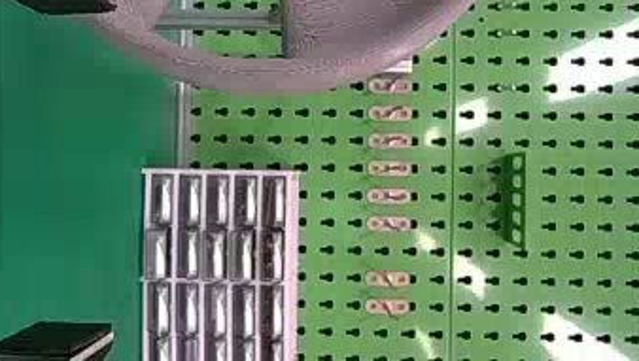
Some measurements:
Measured in 3D, the distance from the spot at column 369, row 127 to the spot at column 180, row 242 is 378 millimeters.
Looking at the spot at column 396, row 137 and the spot at column 180, row 242, what sits nearer the lens is the spot at column 180, row 242.
distance from the spot at column 396, row 137 to the spot at column 307, row 341 is roughly 405 millimeters
How much farther the spot at column 369, row 127 is than the spot at column 350, row 53 from the camera: 545 millimeters.
The spot at column 299, row 278 lies at roughly 756 millimeters from the camera.
Along the camera's viewing axis, the spot at column 350, row 127 is 745 millimeters out.
The estimated depth of the spot at column 307, row 341 from the camera is 749 millimeters.
